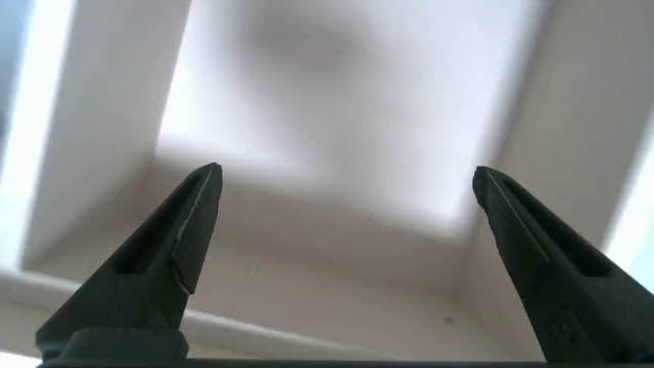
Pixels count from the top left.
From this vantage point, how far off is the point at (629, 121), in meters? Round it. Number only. 0.21
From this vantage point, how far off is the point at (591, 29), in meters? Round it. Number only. 0.26
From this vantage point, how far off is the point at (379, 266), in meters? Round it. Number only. 0.34
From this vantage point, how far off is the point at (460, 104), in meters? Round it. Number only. 0.34
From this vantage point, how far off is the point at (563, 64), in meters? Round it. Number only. 0.28
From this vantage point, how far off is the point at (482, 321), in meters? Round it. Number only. 0.29
